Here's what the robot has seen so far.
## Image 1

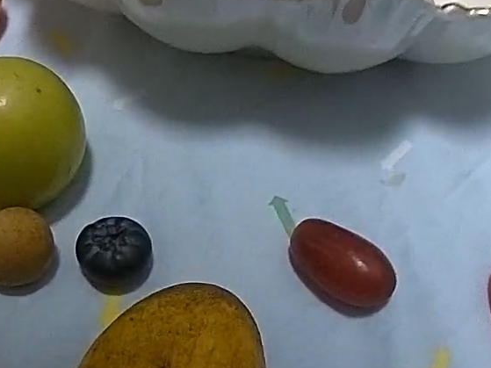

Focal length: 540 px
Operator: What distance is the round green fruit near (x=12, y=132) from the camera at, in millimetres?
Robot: 142 millimeters
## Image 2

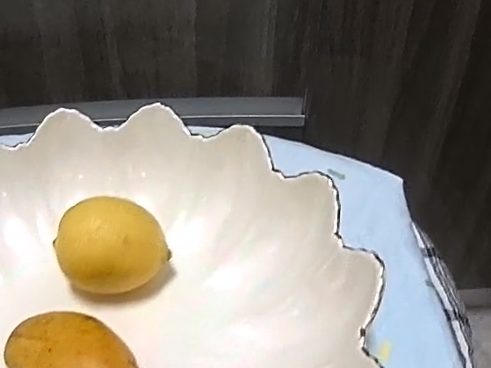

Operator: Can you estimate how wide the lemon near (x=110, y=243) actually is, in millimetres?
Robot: 60 millimeters
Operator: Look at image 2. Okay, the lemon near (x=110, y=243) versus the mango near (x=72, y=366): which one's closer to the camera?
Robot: the mango
